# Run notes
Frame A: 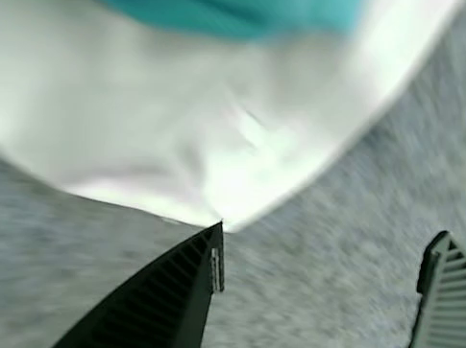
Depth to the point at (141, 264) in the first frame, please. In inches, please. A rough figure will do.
~5 inches
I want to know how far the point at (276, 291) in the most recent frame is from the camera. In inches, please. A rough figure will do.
~6 inches
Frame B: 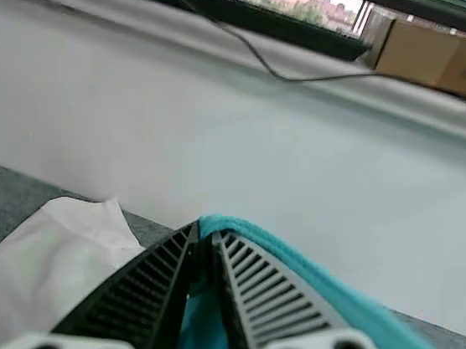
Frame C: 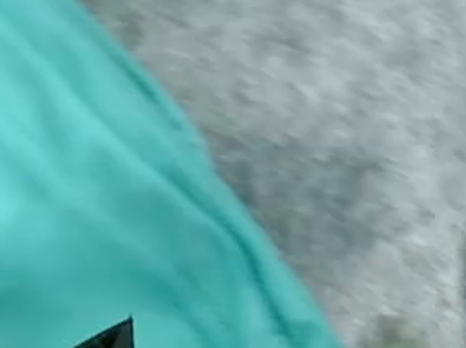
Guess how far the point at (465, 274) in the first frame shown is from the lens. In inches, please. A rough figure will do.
~4 inches
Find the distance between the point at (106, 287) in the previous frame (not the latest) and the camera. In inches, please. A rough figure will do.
~4 inches
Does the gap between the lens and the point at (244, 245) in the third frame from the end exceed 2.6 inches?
Yes
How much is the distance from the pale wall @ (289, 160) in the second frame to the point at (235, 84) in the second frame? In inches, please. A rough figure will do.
~4 inches
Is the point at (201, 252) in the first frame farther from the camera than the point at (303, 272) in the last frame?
No
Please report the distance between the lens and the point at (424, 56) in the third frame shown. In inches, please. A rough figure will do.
~7 inches
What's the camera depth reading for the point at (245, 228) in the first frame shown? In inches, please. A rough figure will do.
~5 inches
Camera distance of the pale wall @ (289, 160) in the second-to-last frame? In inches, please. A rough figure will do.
~17 inches
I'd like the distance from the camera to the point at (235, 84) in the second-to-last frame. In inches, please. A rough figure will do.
~16 inches
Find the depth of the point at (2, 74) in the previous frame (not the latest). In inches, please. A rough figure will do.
~17 inches
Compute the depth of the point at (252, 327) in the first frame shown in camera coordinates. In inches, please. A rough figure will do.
~6 inches
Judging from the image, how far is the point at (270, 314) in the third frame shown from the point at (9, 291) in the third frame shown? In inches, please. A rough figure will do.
~2 inches
